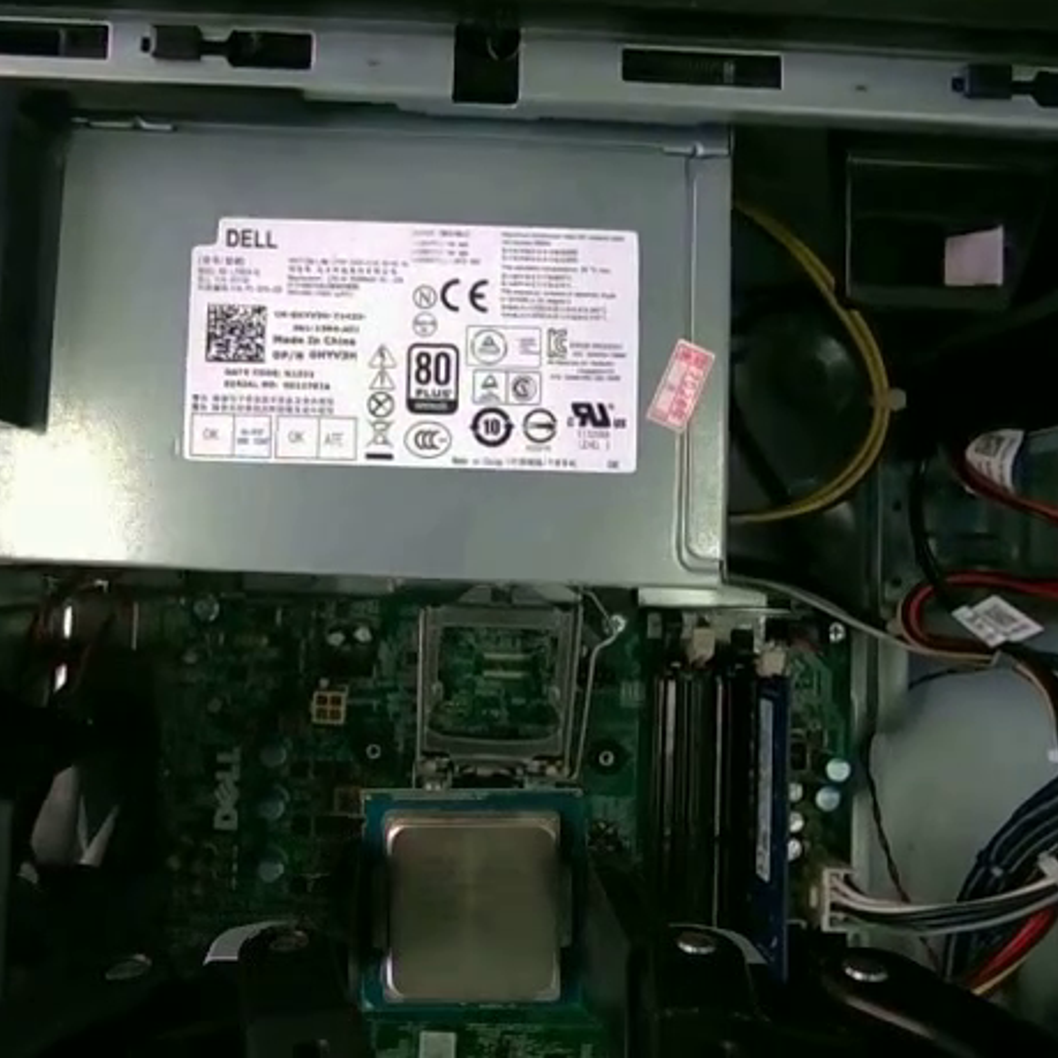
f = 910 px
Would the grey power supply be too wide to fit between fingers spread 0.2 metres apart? no
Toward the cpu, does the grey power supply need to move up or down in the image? down
